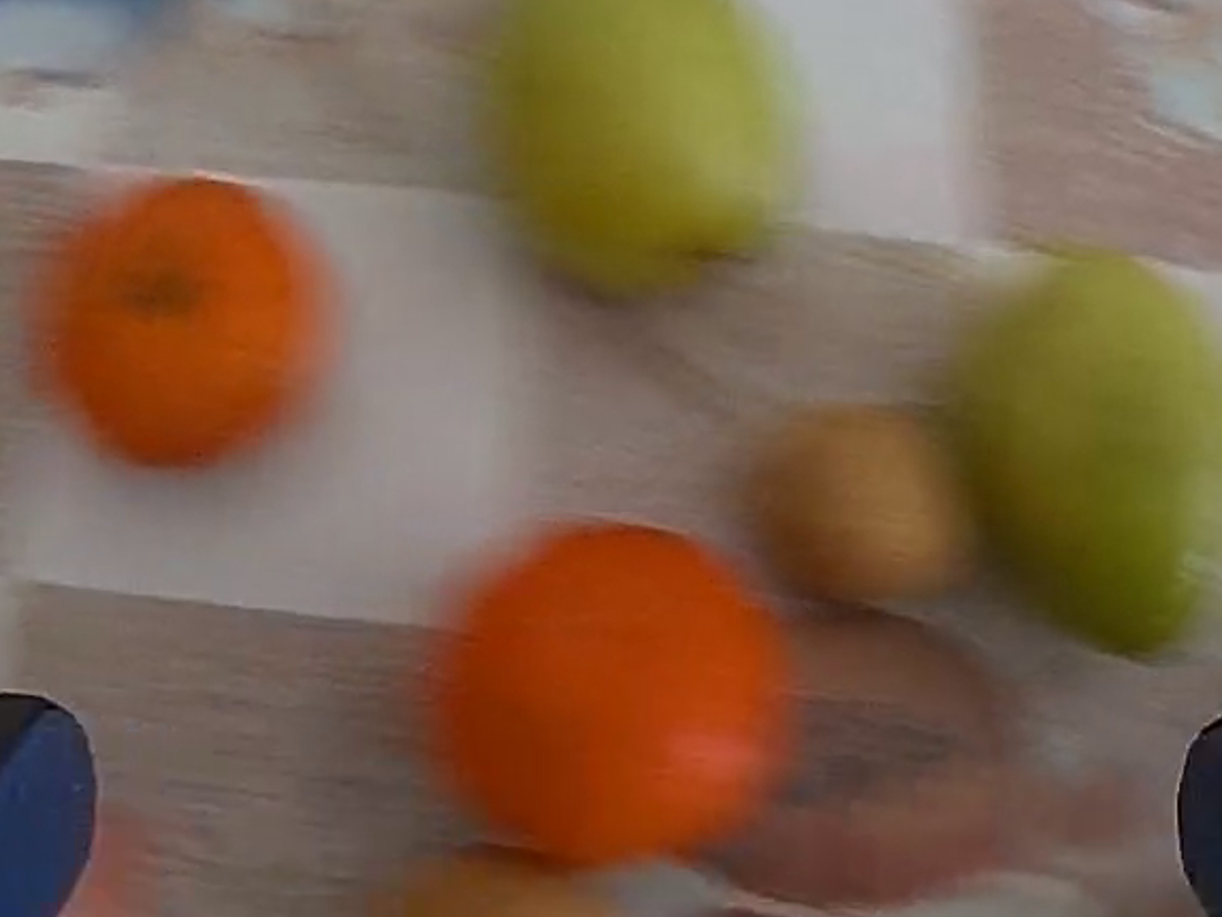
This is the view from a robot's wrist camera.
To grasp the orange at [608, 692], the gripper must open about 39 millimeters.
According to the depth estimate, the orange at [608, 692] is 132 millimeters from the camera.
